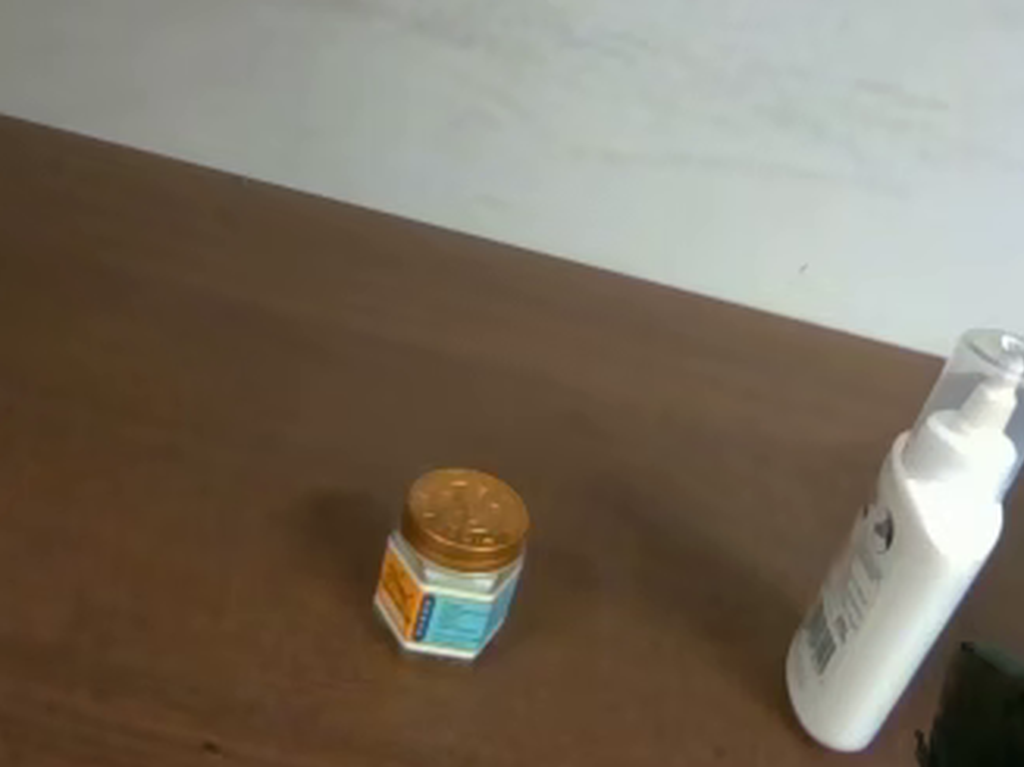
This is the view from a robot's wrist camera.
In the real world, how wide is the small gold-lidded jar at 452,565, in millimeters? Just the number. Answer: 40
